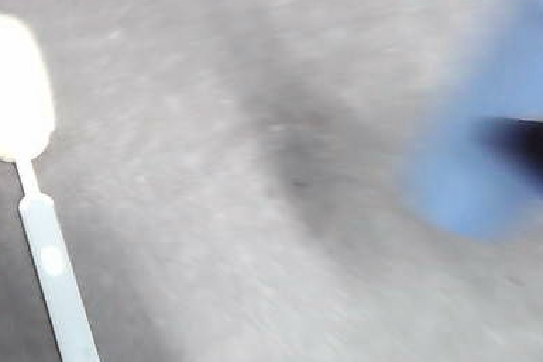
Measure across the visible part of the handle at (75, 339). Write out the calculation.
Physical span ≈ 1.8 cm
Edge pixels: (57, 345), (91, 335)
Span in pixels = √((91 − 57)² + (345 − 335)²) = 35 px
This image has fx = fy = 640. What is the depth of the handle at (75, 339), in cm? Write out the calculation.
Distance from the camera = focal length × physical span / span in pixels = 640 × 1.8 / 35 = 32.9 cm
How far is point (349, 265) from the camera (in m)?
0.42
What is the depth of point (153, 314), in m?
0.37
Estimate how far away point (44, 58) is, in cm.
43.7
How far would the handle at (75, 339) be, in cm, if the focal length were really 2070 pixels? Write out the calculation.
Distance from the camera = focal length × physical span / span in pixels = 2070 × 1.8 / 35 = 106.5 cm
